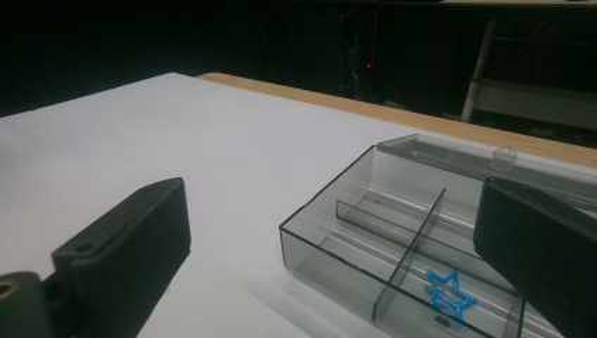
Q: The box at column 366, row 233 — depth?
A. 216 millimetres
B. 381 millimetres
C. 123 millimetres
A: A.
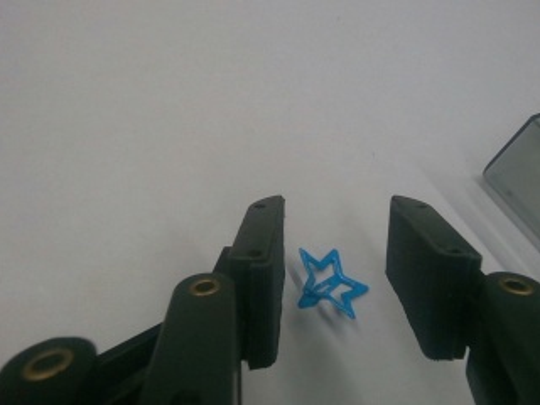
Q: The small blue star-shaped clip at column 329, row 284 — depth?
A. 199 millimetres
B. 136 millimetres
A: B.
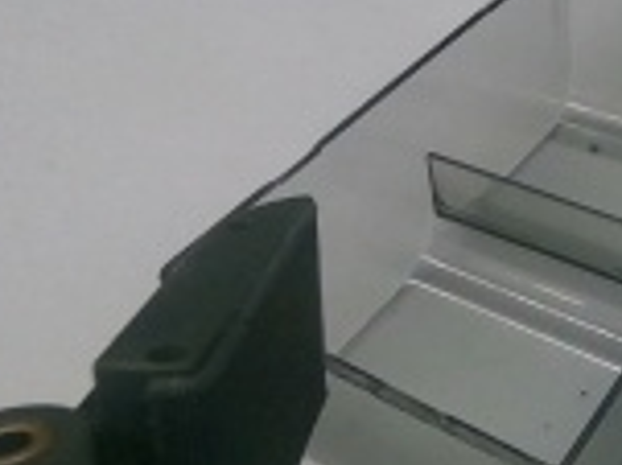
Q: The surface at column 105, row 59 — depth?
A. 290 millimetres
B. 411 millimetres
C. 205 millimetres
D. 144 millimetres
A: A.
